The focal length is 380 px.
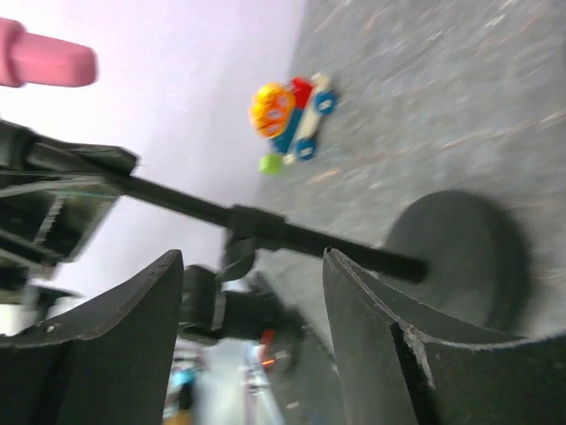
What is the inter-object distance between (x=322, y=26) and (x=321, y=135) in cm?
19.2

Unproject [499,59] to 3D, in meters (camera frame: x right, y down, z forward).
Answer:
(0.139, -0.098, 0.255)

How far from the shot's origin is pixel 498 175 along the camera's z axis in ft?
0.778

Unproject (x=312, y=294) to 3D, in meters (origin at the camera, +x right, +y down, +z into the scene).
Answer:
(0.032, 0.091, 0.426)

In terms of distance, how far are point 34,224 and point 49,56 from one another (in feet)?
0.317

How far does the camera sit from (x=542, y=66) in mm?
226

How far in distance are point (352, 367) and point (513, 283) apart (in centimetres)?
13.5

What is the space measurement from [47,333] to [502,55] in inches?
11.35

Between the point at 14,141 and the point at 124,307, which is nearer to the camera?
the point at 124,307

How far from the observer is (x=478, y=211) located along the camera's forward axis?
22.5 centimetres

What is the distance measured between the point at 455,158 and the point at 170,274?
22.4 cm

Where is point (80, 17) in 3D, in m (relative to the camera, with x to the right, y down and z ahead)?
(-0.344, -0.331, 0.622)

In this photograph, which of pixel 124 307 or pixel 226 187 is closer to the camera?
pixel 124 307

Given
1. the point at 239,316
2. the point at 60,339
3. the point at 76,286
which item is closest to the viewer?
the point at 60,339

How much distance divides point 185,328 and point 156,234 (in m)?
0.355

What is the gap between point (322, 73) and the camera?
0.529 m

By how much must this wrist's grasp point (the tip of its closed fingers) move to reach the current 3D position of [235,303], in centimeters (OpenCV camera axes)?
(-4.8, 9.7, 32.9)

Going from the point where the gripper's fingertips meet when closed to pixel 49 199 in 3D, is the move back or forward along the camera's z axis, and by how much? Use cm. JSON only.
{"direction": "forward", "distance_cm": 5.3}

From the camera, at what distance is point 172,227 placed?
0.749 meters

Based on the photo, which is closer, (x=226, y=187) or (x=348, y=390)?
(x=348, y=390)

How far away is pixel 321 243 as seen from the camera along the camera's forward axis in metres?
0.226

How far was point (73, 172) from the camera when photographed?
0.186m

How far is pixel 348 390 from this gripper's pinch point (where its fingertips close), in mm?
60

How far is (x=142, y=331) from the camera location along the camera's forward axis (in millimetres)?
92

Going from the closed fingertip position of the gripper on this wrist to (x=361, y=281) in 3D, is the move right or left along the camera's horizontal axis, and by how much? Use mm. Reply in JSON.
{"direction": "right", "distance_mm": 34}

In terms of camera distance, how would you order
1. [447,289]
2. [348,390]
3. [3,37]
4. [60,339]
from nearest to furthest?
[60,339]
[348,390]
[3,37]
[447,289]

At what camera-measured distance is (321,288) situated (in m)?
0.409
